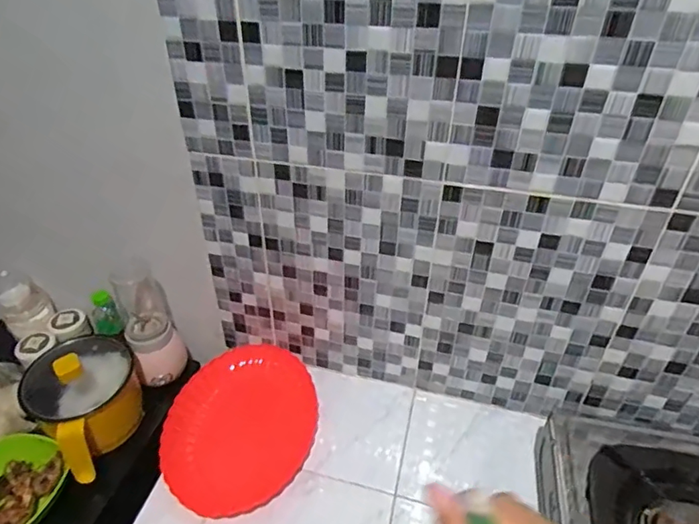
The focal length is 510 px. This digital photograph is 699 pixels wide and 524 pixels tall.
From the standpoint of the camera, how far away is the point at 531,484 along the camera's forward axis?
0.730m

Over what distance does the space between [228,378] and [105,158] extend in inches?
18.31

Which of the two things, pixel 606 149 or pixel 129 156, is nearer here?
pixel 606 149

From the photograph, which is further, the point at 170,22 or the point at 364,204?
the point at 364,204

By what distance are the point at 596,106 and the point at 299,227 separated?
1.262ft

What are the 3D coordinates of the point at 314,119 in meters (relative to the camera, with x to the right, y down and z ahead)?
(-0.043, -0.172, 0.616)

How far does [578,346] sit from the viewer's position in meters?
0.730

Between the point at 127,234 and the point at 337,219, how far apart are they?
1.730 ft

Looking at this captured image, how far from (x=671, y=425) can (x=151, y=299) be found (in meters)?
0.855

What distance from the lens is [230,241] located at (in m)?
0.778

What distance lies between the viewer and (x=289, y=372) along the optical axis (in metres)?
0.863

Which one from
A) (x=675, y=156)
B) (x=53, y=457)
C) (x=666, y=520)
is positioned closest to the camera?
(x=675, y=156)

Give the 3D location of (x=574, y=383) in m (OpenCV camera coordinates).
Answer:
(0.327, 0.178, 0.774)

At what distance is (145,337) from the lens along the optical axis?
0.843m

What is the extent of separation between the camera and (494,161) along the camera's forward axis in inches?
23.55

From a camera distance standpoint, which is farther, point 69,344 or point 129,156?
point 129,156

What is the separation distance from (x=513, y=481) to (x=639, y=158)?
0.460 metres

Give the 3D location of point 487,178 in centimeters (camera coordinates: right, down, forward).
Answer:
(16.1, -9.8, 61.3)

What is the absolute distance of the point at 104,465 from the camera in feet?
2.551

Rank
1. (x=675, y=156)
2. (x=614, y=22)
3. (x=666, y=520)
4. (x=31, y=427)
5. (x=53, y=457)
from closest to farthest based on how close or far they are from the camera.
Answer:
1. (x=614, y=22)
2. (x=675, y=156)
3. (x=666, y=520)
4. (x=53, y=457)
5. (x=31, y=427)

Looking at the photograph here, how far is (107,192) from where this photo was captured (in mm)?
944

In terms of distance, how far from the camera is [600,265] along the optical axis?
643 millimetres

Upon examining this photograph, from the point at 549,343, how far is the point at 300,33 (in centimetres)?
52.5
